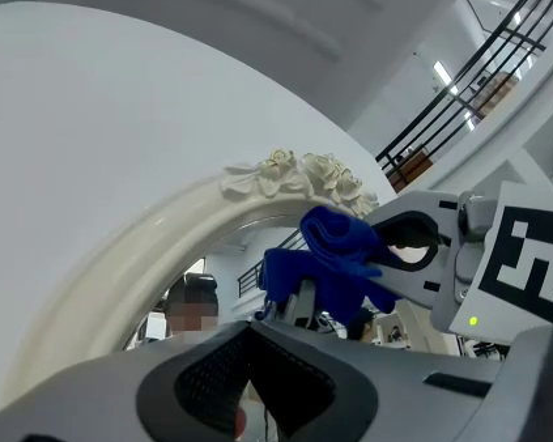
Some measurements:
Tell me which of pixel column 132, row 236 and the cloth at column 330, row 254 is more distant from the lens.
Answer: The cloth at column 330, row 254.
Seen from the camera, which is farther off, pixel column 351, row 247 or pixel column 118, row 239?
Answer: Pixel column 351, row 247.
Pixel column 81, row 321 or pixel column 391, row 243: which one is nearer the camera?
Answer: Pixel column 81, row 321.
